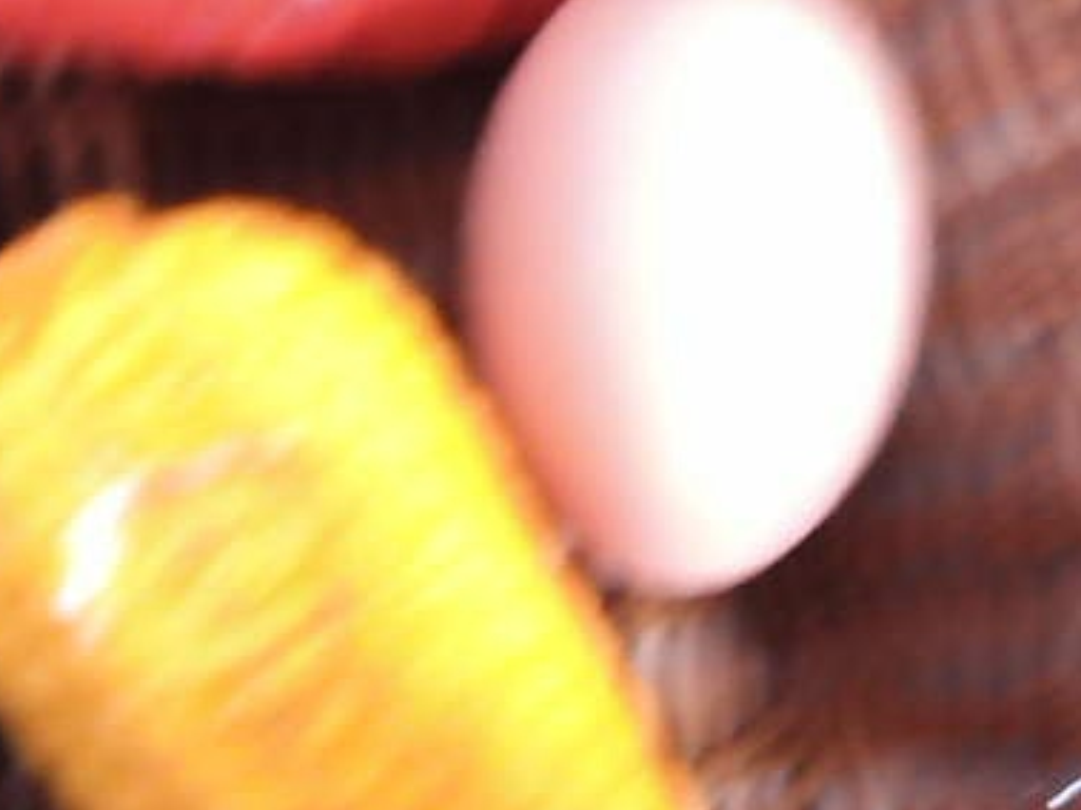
Looking at the picture, what's the actual width of the pinkish egg in m? Return JSON.
=> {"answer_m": 0.047}
